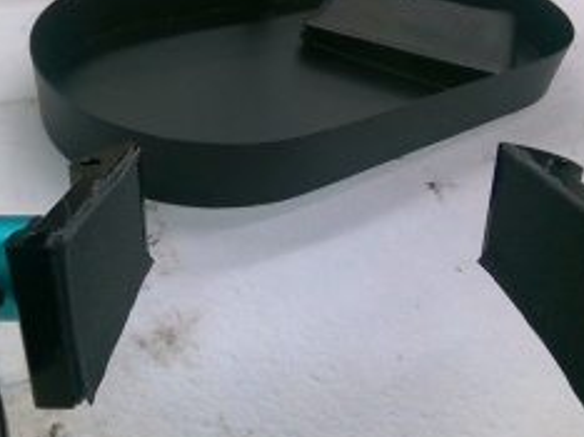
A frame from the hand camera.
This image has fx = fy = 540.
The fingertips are 6.6cm off the table.
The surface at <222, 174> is 1.7cm above the table.
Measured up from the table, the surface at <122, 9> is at 1.8cm.
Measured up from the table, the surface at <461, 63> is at 1.9cm.
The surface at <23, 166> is 0.0cm above the table.
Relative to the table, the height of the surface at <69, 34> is 1.5cm.
